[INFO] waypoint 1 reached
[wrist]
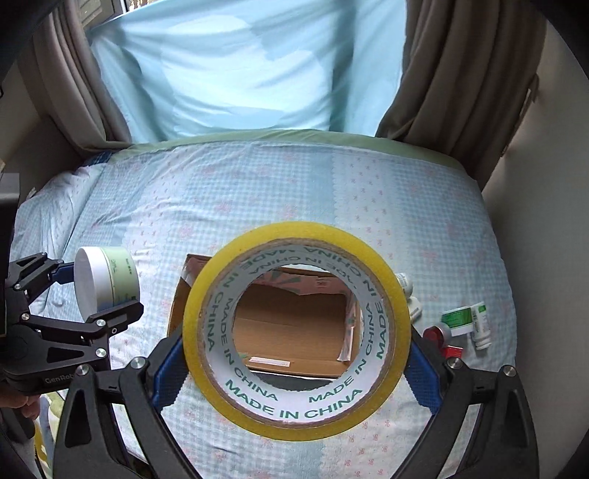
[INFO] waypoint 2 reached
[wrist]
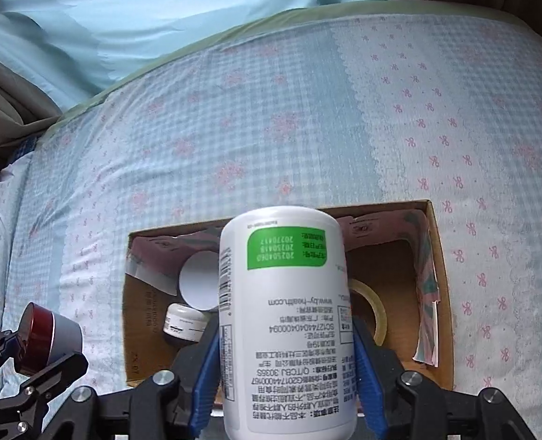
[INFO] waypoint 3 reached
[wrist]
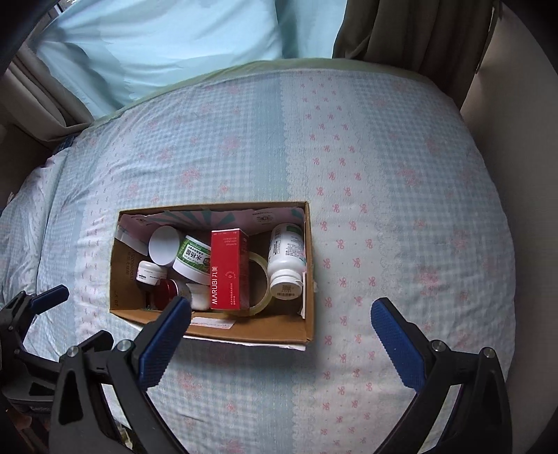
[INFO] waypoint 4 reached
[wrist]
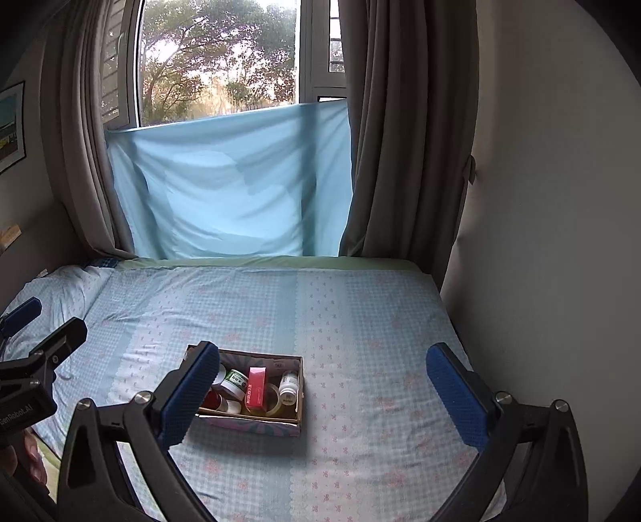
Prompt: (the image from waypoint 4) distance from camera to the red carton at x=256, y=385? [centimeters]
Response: About 52.0 centimetres.

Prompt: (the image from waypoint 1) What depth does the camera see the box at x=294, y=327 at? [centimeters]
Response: Roughly 42.3 centimetres from the viewpoint.

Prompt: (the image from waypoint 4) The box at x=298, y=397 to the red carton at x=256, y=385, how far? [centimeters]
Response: Just about 10.6 centimetres.

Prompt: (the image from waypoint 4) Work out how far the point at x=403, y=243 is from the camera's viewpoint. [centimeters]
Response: 103.8 centimetres.

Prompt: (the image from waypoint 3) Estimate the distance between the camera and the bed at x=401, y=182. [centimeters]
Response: The bed at x=401, y=182 sits about 34.1 centimetres away.

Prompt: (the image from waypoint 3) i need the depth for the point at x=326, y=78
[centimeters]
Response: Close to 42.8 centimetres.

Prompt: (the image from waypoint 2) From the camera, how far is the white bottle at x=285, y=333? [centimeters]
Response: Its depth is about 7.9 centimetres.

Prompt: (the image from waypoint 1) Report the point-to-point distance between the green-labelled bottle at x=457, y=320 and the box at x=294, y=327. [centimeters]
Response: Best guess: 33.3 centimetres.

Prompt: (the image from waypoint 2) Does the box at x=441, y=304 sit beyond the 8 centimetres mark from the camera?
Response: yes

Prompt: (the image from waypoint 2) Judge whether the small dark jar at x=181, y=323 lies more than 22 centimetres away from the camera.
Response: yes

